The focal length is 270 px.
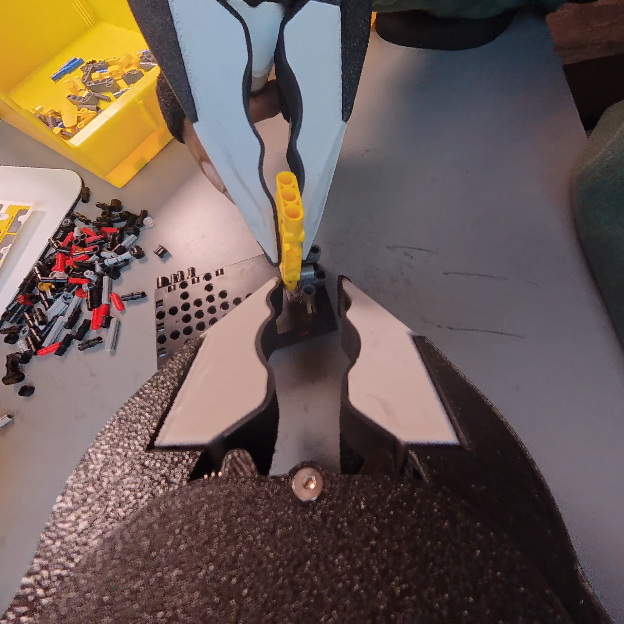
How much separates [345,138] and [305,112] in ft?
0.451

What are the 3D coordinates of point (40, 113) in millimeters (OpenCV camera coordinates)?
(-288, -212, 295)

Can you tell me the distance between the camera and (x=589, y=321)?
15.3 cm

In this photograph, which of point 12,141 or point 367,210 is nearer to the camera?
point 367,210

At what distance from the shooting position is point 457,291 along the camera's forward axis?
0.171 metres

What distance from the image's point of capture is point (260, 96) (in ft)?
0.505

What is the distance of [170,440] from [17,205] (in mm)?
319

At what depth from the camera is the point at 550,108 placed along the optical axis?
8.29 inches

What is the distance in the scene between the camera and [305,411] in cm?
16.0

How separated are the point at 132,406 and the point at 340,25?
0.517 feet

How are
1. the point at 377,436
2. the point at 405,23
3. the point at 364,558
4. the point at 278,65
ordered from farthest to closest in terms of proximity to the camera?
the point at 405,23 > the point at 278,65 > the point at 377,436 > the point at 364,558

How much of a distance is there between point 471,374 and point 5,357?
1.045ft

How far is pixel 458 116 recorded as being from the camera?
22.2cm

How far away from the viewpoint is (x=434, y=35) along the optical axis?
0.248 meters

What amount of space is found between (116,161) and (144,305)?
0.121 meters

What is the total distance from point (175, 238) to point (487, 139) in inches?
10.13

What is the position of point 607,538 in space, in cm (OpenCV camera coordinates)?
(13.2, 10.1, 12.1)

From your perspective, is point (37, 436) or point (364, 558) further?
point (37, 436)

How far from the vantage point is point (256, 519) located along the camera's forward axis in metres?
0.048

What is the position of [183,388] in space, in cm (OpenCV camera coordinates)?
(-3.6, 2.1, 7.7)

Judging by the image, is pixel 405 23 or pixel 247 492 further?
pixel 405 23

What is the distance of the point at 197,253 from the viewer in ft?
0.699

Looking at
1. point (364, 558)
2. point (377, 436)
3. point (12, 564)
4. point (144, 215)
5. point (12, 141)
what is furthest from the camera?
point (12, 141)
